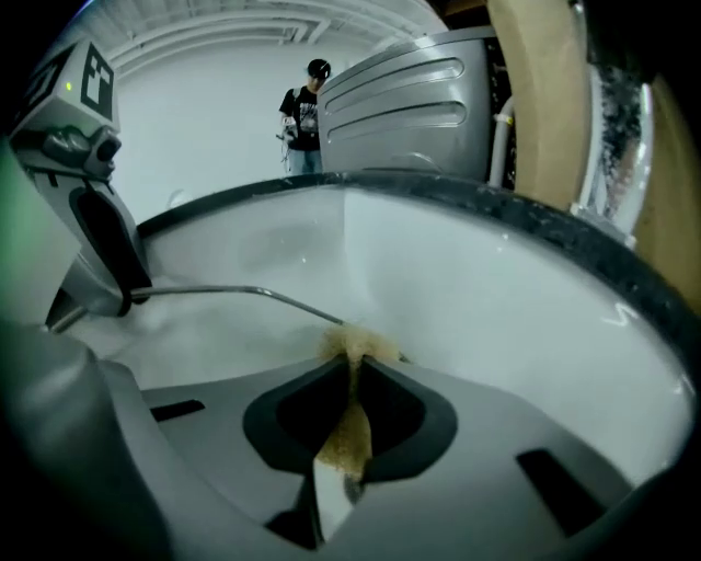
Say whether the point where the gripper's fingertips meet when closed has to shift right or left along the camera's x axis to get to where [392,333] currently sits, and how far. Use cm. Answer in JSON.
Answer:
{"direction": "right", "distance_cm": 4.4}

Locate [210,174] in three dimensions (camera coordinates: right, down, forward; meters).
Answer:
(-1.222, -0.884, 1.033)

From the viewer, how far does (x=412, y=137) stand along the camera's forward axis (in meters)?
0.268

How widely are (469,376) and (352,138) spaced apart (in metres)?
0.532

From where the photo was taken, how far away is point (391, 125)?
0.282m

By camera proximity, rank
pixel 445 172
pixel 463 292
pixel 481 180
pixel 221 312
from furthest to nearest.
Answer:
pixel 445 172 > pixel 481 180 > pixel 221 312 > pixel 463 292

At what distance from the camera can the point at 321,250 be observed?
17.7 cm

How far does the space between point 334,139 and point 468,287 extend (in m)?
0.554

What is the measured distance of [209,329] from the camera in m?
0.117

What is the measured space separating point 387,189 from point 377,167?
0.334 metres

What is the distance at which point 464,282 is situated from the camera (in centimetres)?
8.5

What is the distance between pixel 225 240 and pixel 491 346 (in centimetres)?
22.1

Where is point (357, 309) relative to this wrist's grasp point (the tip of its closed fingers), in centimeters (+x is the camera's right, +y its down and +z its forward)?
(1.2, -1.9, 6.6)

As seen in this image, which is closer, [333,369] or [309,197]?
[333,369]

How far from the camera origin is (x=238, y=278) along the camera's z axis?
5.51 inches

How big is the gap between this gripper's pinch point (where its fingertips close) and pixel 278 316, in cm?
7.7

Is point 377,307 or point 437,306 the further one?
point 377,307

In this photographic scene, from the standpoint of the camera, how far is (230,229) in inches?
5.27

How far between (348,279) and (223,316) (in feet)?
0.427

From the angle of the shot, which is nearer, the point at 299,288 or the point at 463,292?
the point at 463,292

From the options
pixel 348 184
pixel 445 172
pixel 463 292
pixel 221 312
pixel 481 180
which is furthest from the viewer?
pixel 445 172

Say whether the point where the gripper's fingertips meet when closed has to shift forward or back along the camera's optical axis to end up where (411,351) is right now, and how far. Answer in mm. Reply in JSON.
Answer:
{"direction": "forward", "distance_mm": 24}

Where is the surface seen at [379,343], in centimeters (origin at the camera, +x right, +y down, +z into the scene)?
(2.0, 4.9, 11.8)

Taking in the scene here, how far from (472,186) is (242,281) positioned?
18.5 cm

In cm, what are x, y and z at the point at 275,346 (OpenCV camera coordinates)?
(-6.9, 6.2, 13.5)

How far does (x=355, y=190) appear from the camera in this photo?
0.158 m

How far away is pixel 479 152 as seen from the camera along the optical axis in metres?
0.199
